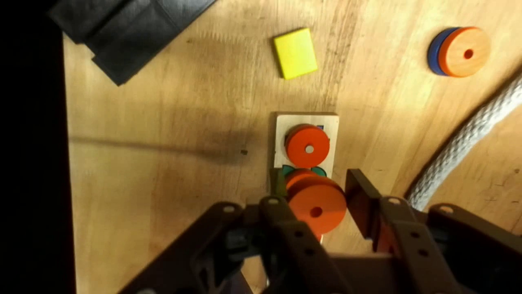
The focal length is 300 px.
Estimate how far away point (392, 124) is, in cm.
26.6
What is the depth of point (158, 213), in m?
0.286
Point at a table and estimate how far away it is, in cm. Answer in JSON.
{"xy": [162, 228], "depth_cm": 29.3}
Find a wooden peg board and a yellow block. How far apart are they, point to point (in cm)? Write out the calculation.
Wooden peg board: at (282, 123), depth ≈ 24.6 cm
Yellow block: at (295, 53), depth ≈ 22.9 cm
Difference across the image ≈ 5.3 cm
Depth difference = 24.6 - 22.9 = 1.7 cm
Straight-line distance = √(difference across the image² + depth difference²) = √(5.3² + 1.7²) = 5.6 cm
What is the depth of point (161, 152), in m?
0.263
